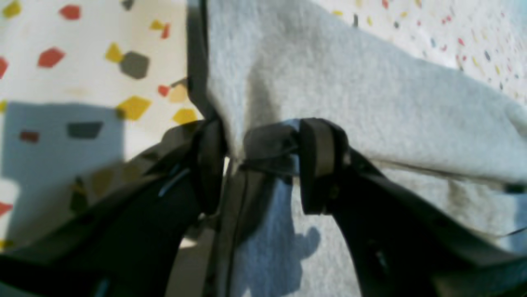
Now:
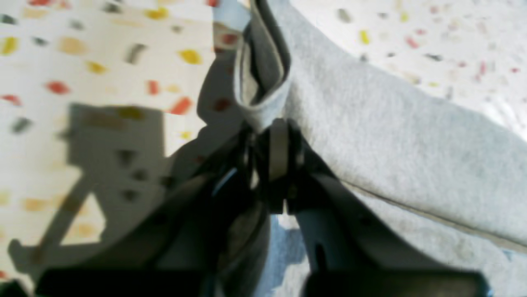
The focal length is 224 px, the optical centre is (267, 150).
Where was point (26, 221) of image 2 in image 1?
out of view
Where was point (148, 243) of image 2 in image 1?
on the gripper
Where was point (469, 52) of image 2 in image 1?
out of view
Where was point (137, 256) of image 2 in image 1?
on the gripper
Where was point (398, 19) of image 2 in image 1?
out of view
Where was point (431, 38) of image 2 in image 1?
out of view
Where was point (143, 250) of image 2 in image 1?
on the gripper
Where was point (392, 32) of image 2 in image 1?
out of view
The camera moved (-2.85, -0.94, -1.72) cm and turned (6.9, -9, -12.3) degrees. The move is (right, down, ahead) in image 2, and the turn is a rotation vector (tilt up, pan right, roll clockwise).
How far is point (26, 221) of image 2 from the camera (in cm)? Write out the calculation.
In image 1: out of view, so can't triangulate
Depth ≈ 10.6 cm
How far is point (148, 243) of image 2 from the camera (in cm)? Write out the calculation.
In image 1: it moves with the camera, so can't triangulate
Depth ≈ 5.6 cm
